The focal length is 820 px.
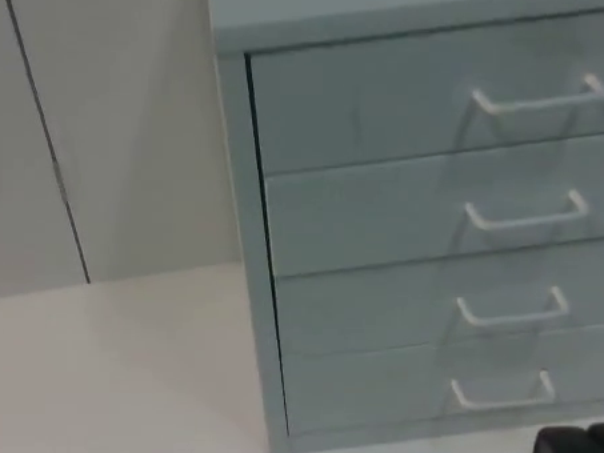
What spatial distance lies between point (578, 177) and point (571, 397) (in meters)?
0.20

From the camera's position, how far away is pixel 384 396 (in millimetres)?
599

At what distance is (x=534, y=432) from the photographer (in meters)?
0.63

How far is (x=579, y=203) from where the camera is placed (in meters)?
0.52

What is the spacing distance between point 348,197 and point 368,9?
11.2 cm

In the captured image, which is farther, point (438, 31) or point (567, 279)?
point (567, 279)

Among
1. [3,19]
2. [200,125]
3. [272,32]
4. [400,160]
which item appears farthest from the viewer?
[200,125]

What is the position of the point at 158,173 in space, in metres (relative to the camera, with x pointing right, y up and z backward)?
(-0.138, 0.051, -0.781)

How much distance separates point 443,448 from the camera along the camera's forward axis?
0.62 metres

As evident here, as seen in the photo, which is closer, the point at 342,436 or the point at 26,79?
the point at 342,436

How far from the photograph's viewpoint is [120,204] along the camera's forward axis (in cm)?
79.2

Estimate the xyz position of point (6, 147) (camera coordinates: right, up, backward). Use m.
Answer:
(-0.268, 0.072, -0.736)

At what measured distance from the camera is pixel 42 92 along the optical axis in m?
0.71

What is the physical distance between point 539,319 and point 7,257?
516 mm

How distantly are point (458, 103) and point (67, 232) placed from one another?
46.6 centimetres

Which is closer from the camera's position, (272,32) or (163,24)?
(272,32)

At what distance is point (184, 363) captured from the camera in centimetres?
72.3

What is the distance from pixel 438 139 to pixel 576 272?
0.15m

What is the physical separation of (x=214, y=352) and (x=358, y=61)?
37.0 centimetres

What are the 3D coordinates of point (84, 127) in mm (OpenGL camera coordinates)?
(-197, 90, -740)

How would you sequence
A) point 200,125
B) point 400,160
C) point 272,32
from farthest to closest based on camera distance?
1. point 200,125
2. point 400,160
3. point 272,32

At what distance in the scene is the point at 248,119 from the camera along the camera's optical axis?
0.45 m

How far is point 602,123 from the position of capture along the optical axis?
1.606ft
